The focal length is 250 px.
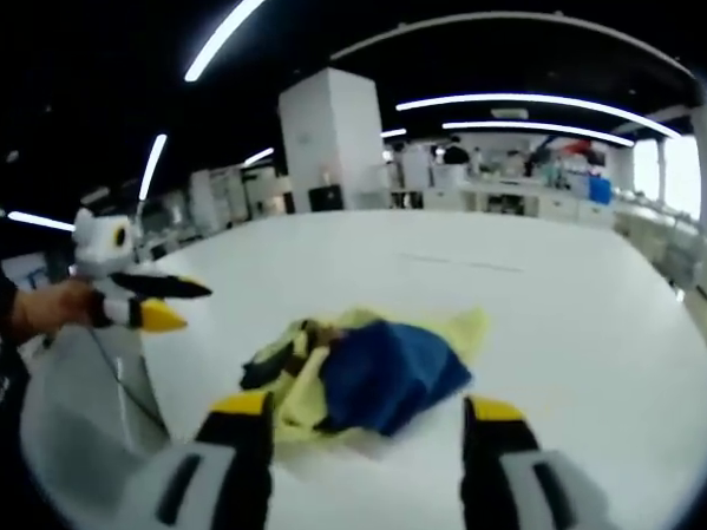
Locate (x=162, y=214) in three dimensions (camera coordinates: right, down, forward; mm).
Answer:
(-4368, -1237, 4349)

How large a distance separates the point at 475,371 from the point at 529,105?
640.6 centimetres

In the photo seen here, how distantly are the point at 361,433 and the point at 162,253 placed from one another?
5.675 meters

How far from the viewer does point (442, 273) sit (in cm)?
46.5

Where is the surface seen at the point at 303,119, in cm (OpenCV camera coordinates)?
(-66.1, -191.0, 280.9)

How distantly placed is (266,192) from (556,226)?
20.031ft

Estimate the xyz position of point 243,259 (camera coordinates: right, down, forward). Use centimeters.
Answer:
(-37.8, -2.4, 79.7)

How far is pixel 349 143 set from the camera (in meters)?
2.828

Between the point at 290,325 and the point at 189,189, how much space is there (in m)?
6.124

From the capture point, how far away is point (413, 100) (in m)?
4.113

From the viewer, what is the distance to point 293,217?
5.208 feet

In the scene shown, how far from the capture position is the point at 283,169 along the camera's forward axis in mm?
3302

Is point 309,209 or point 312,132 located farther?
point 309,209

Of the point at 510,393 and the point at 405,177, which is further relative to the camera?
the point at 405,177

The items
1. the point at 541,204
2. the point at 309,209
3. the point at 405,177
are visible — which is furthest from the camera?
the point at 309,209

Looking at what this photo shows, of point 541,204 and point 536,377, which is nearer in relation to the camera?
point 536,377

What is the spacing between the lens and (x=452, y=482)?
118 mm

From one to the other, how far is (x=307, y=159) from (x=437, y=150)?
8.308 feet

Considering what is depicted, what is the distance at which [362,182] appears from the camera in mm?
3070

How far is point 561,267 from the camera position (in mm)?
397

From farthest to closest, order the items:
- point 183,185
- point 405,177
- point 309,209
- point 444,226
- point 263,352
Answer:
1. point 183,185
2. point 309,209
3. point 405,177
4. point 444,226
5. point 263,352

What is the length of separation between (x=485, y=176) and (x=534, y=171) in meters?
1.343

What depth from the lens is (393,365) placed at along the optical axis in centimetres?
19.7
